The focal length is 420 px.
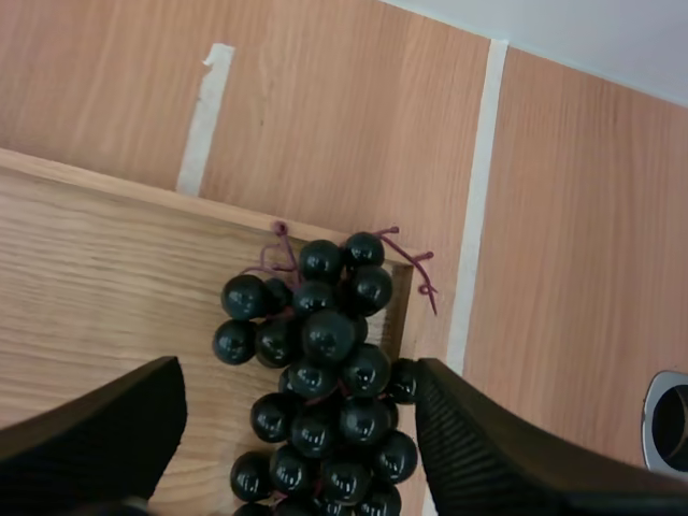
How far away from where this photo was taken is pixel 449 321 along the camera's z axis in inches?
9.67

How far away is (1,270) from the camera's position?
7.54 inches

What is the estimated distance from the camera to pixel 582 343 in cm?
26.3

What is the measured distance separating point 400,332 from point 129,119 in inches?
7.14

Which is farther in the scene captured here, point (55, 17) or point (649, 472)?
point (55, 17)

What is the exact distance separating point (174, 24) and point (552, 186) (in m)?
0.24

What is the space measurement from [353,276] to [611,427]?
0.21 meters

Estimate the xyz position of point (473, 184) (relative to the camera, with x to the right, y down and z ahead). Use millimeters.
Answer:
(78, -48, 257)

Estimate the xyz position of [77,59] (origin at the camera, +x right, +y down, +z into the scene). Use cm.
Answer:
(-14.0, -10.6, 21.5)

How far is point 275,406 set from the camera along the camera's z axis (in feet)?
0.60

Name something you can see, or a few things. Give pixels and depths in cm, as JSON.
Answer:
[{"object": "grapes", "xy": [328, 334], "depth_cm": 16.0}, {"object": "stem", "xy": [280, 228], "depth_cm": 20.3}]

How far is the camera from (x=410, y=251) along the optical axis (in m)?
0.24

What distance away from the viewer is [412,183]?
0.814ft

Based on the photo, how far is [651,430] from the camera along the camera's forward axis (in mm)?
269

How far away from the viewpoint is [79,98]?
21.3cm

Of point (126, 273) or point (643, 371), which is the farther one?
point (643, 371)

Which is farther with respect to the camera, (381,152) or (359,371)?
(381,152)

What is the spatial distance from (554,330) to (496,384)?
52 mm
